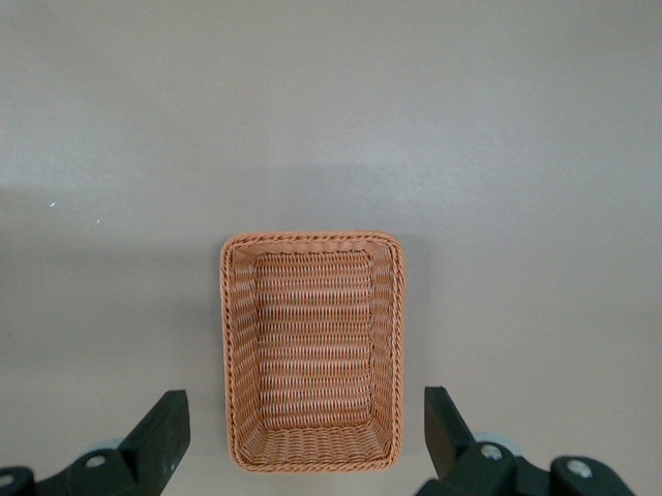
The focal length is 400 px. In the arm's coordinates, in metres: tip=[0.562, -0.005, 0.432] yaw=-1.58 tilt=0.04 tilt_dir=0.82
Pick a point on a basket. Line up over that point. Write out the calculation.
Basket: pixel (313, 302)
Where the gripper would land: (331, 264)
Error right in the picture ≈ -0.026 m
Error up in the picture ≈ -0.055 m
Picture right, in the arm's axes = (cos(yaw), sin(yaw)) = (cos(-1.58), sin(-1.58)) = (-0.009, -1.000)
Picture up, in the arm's axes = (-sin(yaw), cos(yaw)) = (1.000, -0.009)
Move = error right × picture right + error up × picture up = -0.026 × (-0.009, -1.000) + (-0.055) × (1.000, -0.009) = (-0.055, 0.026) m
New position = tip + move = (0.562, -0.005) + (-0.055, 0.026) = (0.507, 0.021) m
Length of the move = √((-0.055)² + 0.026²) = 0.061 m
Already lined up (within 0.02 m)? 0.061 ≥ 0.02, so no
